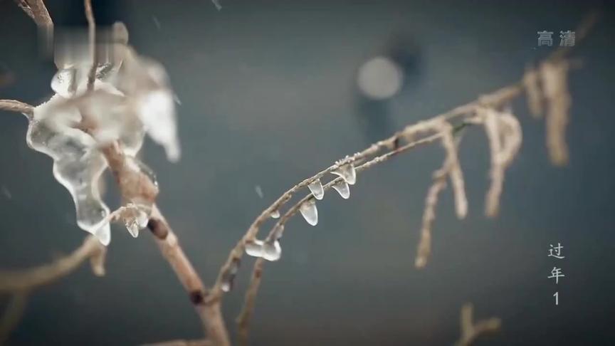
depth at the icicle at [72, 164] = 20.7 centimeters
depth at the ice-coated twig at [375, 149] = 19.9 centimeters
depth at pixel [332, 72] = 24.5 centimeters
